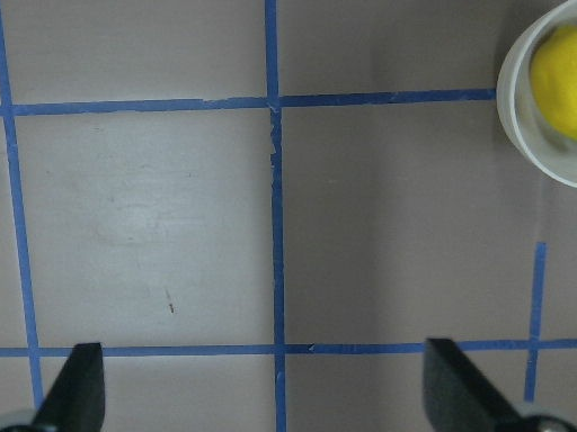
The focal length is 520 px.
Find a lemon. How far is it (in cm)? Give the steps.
Pixel: (552, 74)
Edges: (553, 32), (553, 127)
Span in pixels = 127 - 32 = 95 px
Actual span ≈ 7.7 cm
Depth = focal length * actual span / span in pixels = 520 * 7.7 / 95 = 42.1 cm
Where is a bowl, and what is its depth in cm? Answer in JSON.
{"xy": [543, 145], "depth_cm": 45.8}
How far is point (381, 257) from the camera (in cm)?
48.7
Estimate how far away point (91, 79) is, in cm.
46.5
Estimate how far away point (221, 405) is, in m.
0.521
